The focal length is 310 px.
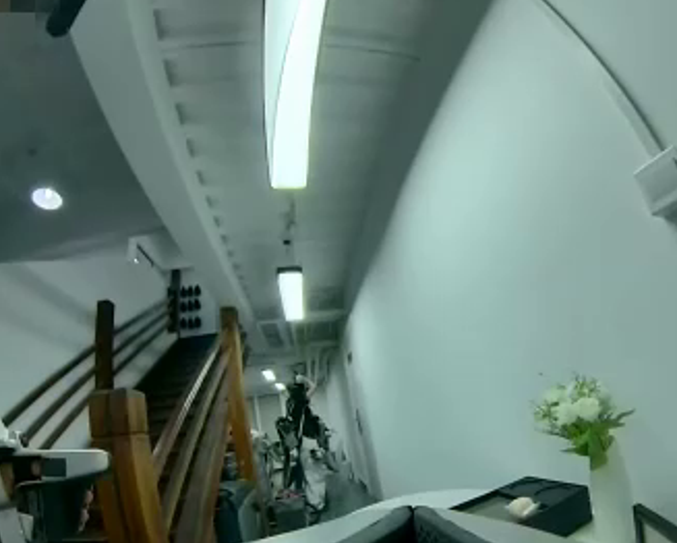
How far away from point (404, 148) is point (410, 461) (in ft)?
5.933

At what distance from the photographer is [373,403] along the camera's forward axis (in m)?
2.553

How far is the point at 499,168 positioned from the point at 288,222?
1.862 meters

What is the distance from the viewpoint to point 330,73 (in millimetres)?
1493

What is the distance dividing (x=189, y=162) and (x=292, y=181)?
2.177 feet

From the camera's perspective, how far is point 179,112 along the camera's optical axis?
5.154 ft

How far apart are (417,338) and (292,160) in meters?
1.034

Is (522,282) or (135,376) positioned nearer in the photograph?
(522,282)

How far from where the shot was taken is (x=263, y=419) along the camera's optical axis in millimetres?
4071

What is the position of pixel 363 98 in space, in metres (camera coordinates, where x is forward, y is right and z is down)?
(1.620, 0.096, -0.901)

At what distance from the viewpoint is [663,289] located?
1.155ft

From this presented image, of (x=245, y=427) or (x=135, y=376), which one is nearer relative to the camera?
(x=245, y=427)

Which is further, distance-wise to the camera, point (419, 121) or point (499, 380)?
point (419, 121)

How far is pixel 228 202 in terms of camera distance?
7.273 feet

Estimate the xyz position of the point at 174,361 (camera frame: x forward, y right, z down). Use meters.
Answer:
(4.075, -2.255, 1.100)

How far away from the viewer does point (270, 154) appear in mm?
1457

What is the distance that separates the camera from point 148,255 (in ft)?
15.350
